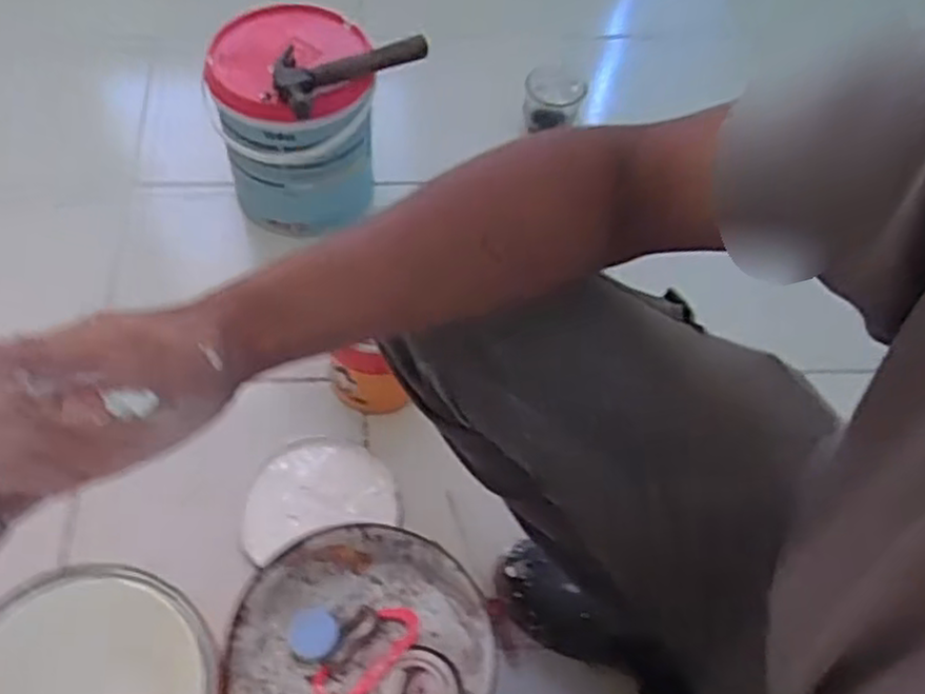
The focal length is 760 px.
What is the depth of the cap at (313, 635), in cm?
50.3
